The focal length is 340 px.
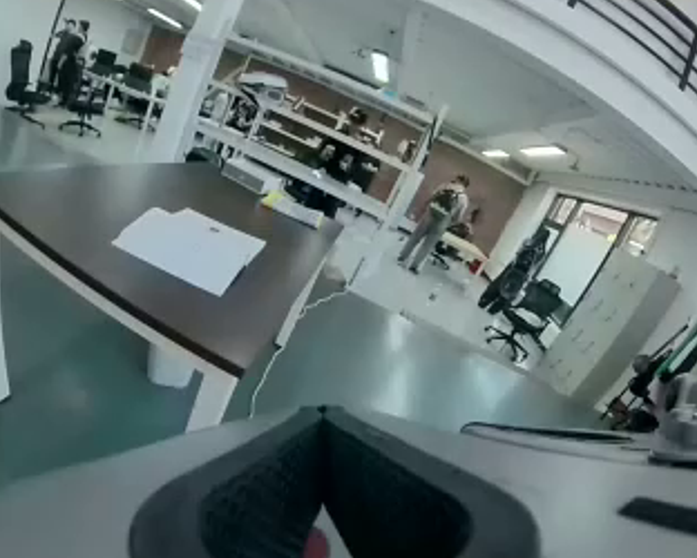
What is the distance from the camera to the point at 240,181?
4.869ft

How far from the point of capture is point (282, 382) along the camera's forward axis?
5.439ft

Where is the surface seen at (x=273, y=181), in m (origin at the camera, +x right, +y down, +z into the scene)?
(-0.352, -0.462, 1.524)

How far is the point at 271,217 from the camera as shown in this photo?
4.151 ft

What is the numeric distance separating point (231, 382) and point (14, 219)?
0.567 metres

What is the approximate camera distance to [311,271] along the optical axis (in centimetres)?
98.3

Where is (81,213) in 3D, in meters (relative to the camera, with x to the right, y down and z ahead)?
(-0.632, -0.147, 0.647)

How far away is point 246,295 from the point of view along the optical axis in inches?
27.83

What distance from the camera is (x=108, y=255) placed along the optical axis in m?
0.577

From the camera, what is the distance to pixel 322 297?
271.6 centimetres

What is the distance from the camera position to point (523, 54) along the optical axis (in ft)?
7.216

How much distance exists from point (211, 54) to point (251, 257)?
2548 mm

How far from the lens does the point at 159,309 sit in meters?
0.532

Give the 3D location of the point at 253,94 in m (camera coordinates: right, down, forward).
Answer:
(-0.775, -1.538, 2.485)
